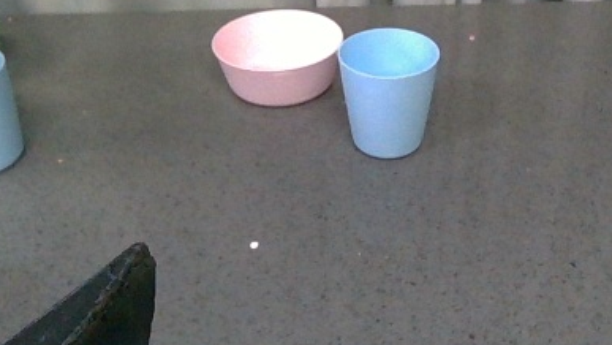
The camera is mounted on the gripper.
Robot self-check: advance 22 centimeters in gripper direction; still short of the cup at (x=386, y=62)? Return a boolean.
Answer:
True
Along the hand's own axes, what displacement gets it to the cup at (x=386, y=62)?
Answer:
1.1 centimeters right, 14.8 centimeters down, 38.7 centimeters forward
